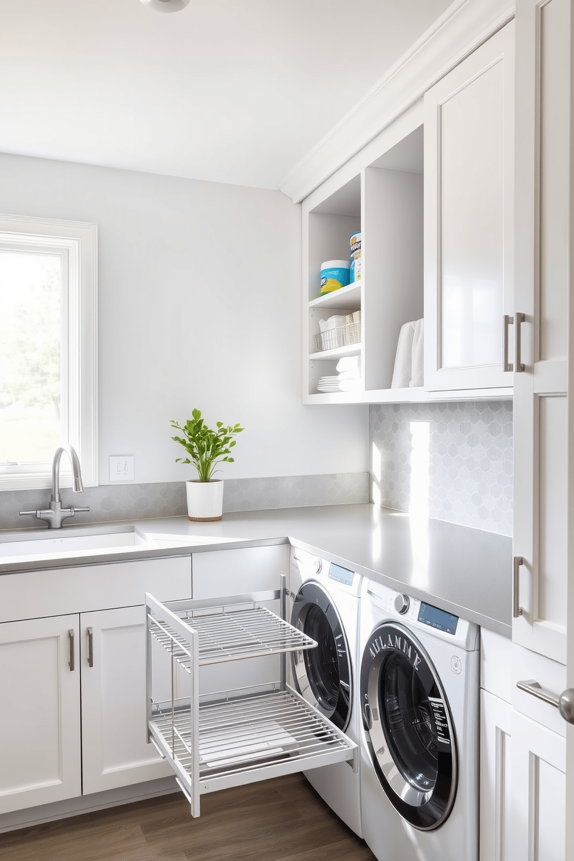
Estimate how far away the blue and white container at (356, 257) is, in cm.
256.1
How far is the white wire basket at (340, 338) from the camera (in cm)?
274.0
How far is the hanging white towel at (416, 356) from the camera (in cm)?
216.0
